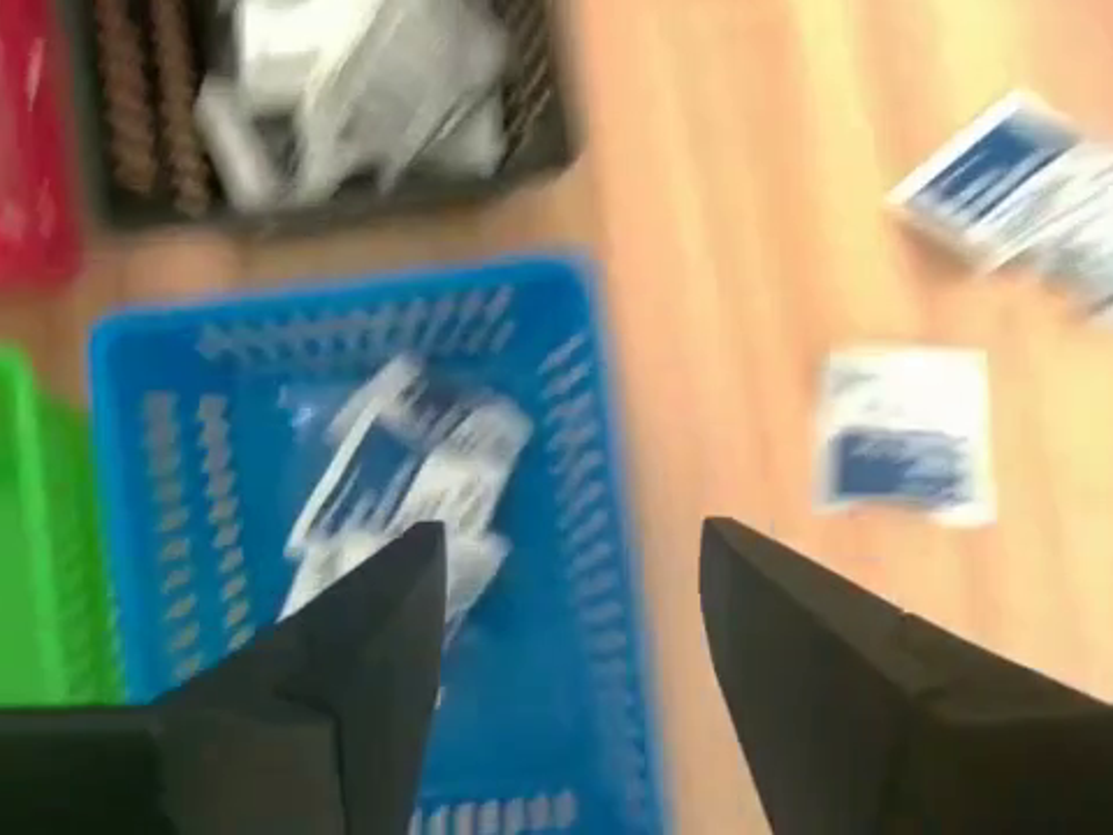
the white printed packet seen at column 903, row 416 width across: 5cm
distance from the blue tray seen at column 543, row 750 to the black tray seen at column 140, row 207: 18cm
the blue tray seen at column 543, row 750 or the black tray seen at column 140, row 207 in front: the black tray
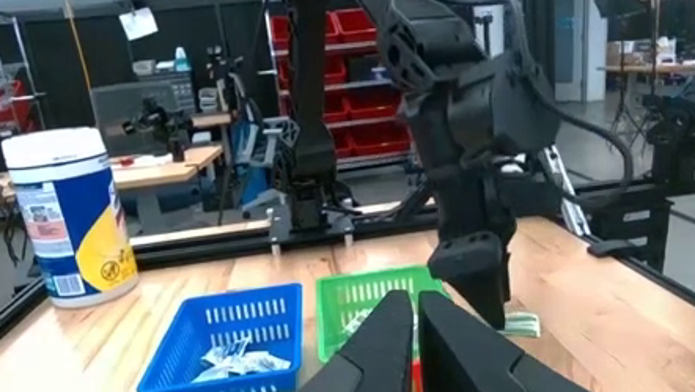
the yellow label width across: 7cm
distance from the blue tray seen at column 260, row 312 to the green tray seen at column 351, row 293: 9cm
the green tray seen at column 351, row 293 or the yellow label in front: the green tray
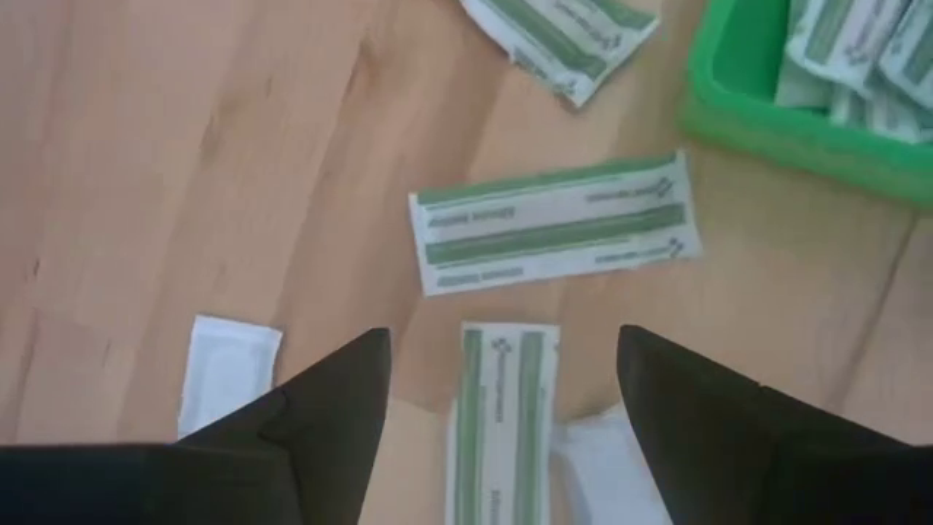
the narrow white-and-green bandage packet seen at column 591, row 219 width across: 3cm
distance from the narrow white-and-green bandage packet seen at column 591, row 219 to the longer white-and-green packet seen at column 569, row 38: 6cm
